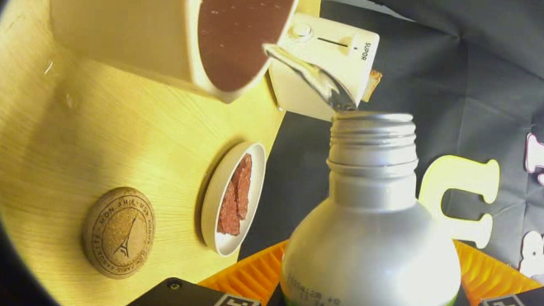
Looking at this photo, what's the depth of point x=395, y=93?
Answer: 27.3 inches
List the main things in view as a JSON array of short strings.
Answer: ["silver bottle", "cream container with brown inside", "white toaster", "white oval dish with reddish-brown pieces", "round cork coaster", "yellow letter-shaped piece", "dark cloth", "wooden table"]
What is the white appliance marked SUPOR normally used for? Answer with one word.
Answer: Toasting
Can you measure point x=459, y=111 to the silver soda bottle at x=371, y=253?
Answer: 31.9 inches
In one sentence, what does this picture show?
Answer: A gripper with orange ribbed fingers is at a silver bottle, near a light wooden table with several household items and a dark cloth behind it.
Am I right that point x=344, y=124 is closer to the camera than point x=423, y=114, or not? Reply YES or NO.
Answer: YES
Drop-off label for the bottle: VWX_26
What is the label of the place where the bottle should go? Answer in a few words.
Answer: VWX_26
